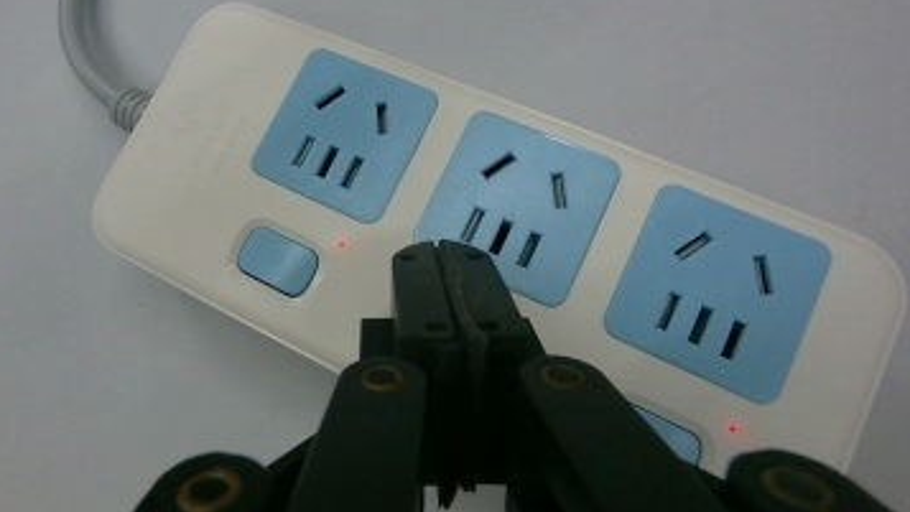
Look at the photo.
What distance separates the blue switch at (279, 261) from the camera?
12 cm
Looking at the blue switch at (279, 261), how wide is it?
1 cm
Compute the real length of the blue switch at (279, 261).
2 cm
